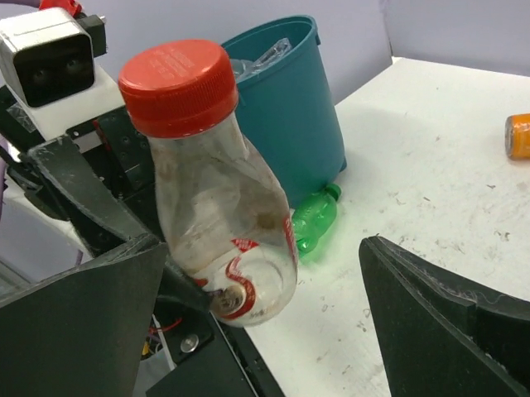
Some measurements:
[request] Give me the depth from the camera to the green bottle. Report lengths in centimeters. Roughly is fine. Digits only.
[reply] 58
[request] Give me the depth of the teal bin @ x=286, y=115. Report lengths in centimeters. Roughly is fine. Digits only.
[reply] 53
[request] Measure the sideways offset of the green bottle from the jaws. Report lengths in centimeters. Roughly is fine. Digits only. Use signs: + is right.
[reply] 8
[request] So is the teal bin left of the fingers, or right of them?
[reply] right
